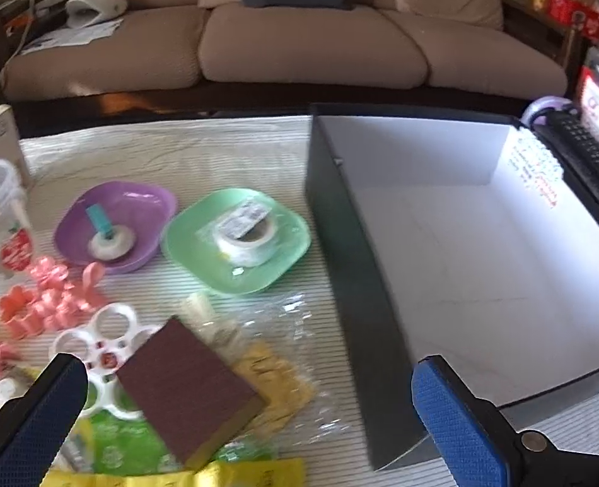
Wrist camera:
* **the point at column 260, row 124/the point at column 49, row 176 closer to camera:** point at column 49, row 176
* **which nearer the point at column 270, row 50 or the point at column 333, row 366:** point at column 333, row 366
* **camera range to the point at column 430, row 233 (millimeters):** 430
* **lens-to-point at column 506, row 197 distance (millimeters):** 472
